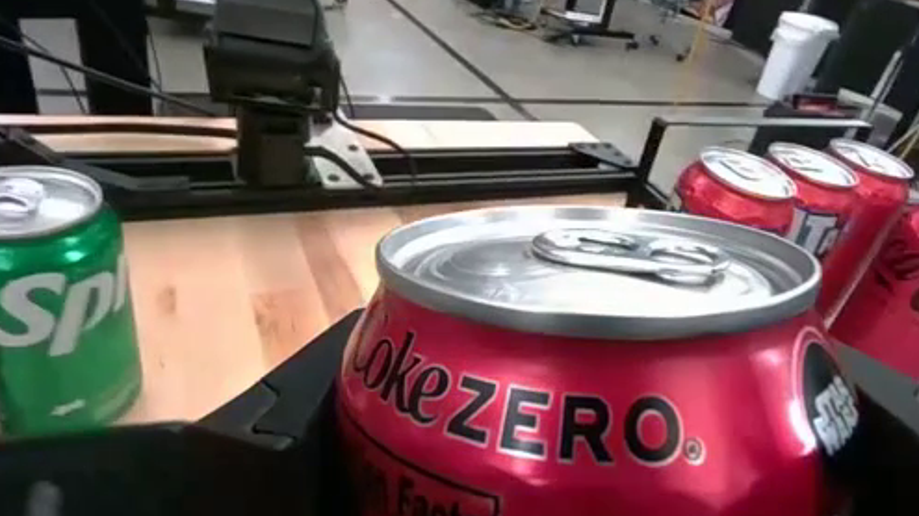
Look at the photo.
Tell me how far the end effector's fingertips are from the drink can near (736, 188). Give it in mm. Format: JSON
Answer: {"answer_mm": 228}
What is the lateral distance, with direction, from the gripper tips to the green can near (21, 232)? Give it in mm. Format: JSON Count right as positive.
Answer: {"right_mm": -200}
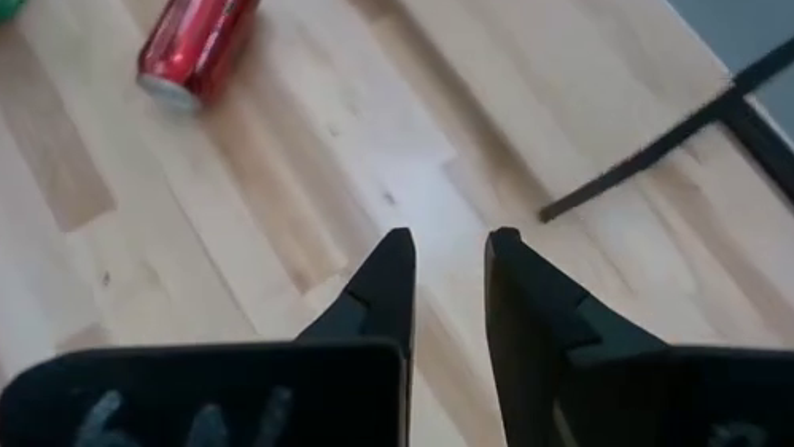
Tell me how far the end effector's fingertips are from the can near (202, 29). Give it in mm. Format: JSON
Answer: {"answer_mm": 361}
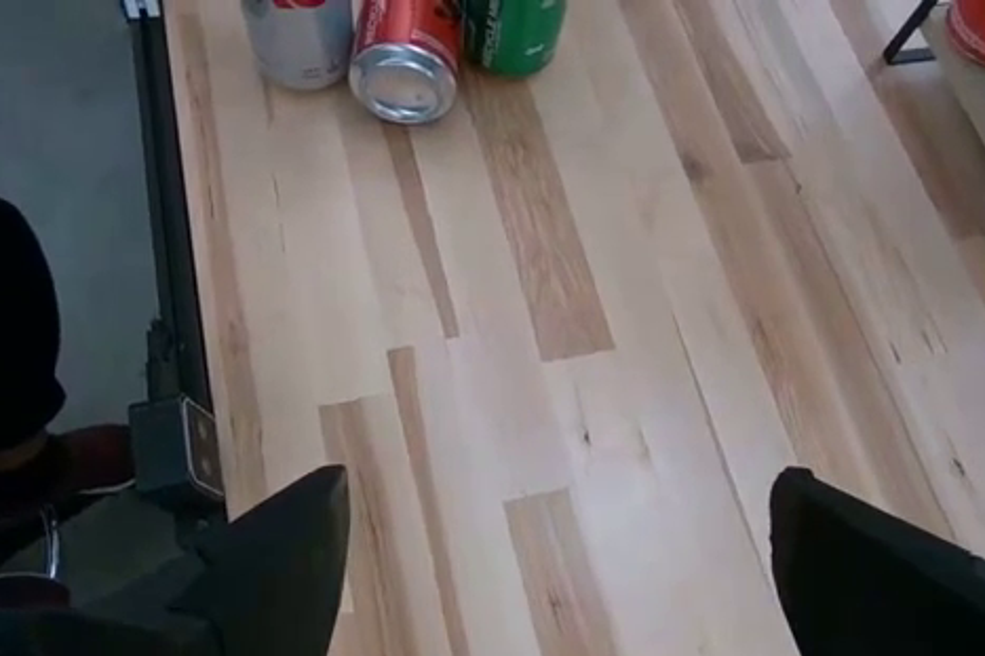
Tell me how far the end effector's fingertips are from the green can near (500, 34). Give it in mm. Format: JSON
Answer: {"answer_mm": 404}
